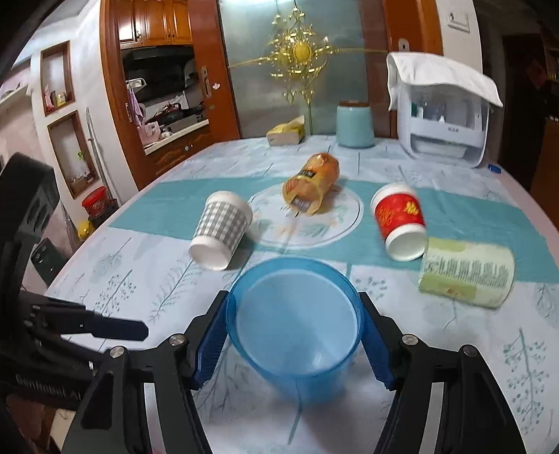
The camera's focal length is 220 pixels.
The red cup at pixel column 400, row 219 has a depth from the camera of twenty-three centimetres.
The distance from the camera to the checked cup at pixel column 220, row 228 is twenty-seven centimetres.
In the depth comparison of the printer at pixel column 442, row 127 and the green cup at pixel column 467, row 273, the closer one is the green cup.
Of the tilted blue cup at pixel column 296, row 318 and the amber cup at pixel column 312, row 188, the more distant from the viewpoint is the amber cup.
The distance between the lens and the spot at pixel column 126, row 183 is one hundred thirty-nine centimetres.
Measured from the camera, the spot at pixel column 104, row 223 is fifty-one centimetres away.
